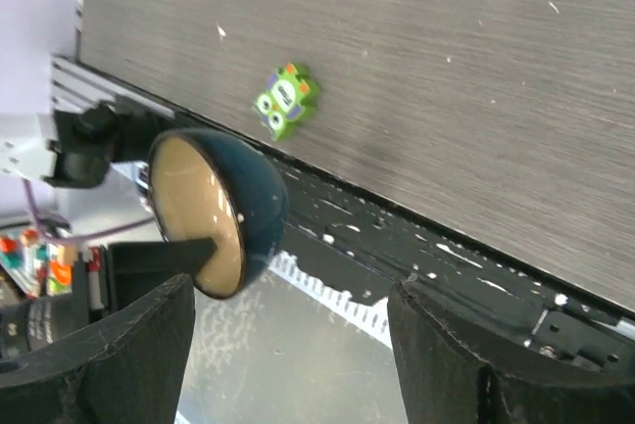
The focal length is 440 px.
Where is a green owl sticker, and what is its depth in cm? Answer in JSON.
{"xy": [284, 106], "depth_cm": 43.9}
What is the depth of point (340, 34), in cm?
40.4
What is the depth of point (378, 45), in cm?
38.4
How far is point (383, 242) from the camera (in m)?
0.419
